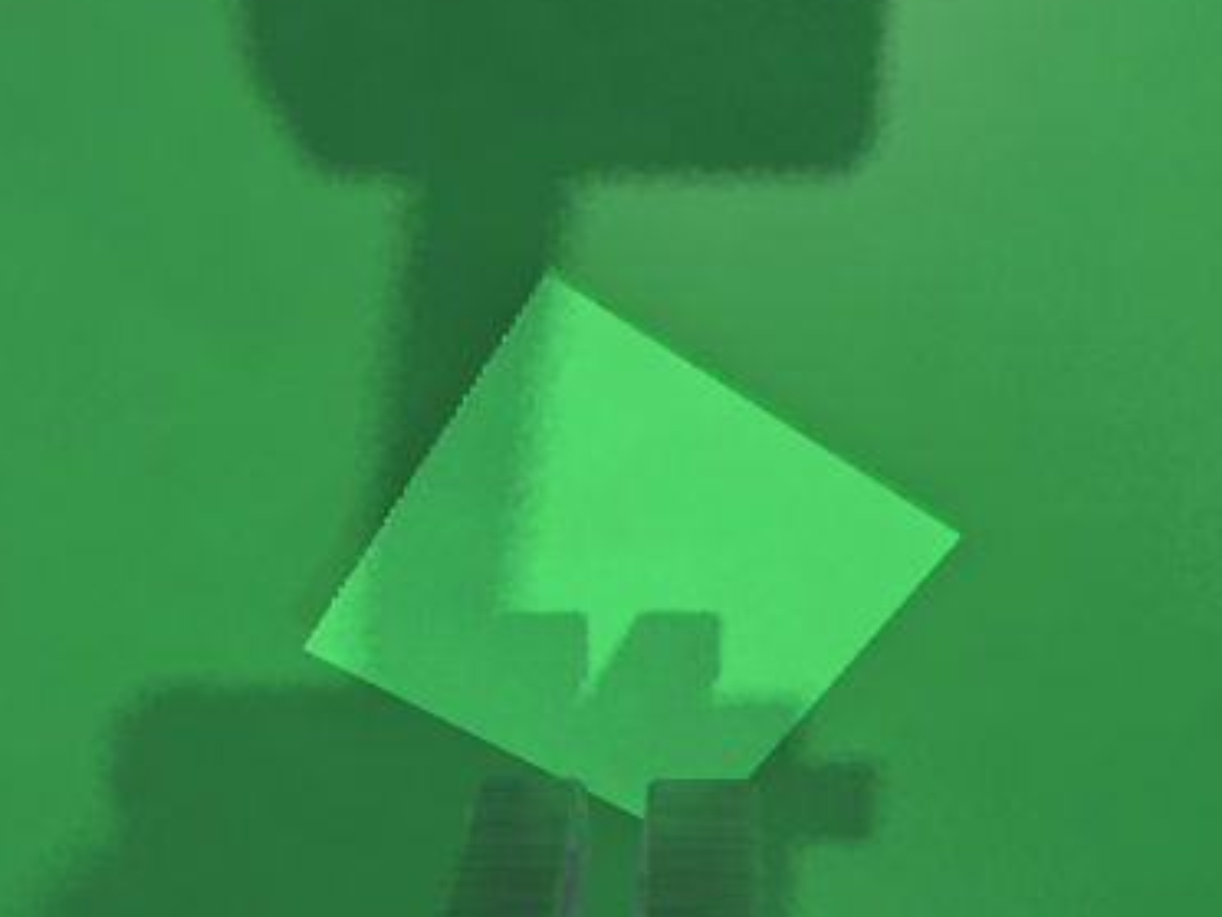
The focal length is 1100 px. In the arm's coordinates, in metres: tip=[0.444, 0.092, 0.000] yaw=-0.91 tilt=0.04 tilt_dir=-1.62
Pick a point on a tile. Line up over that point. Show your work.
Tile: pixel (625, 560)
Where the gripper would land: (634, 589)
Gap right in the picture ≈ -0.001 m
Gap up in the picture ≈ 0.005 m
Picture right, in the arm's axes = (cos(yaw), sin(yaw)) = (cos(-0.91), sin(-0.91)) = (0.614, -0.790)
Picture up, in the arm's axes = (-sin(yaw), cos(yaw)) = (0.790, 0.614)
Move = gap right × picture right + gap up × picture up = -0.001 × (0.614, -0.790) + 0.005 × (0.790, 0.614) = (0.003, 0.004) m
Goal = tip + move = (0.444, 0.092) + (0.003, 0.004) = (0.447, 0.096) m
Distance to move = √(0.003² + 0.004²) = 0.005 m
Lined up already (within 0.02 m)? 0.005 < 0.02, so yes
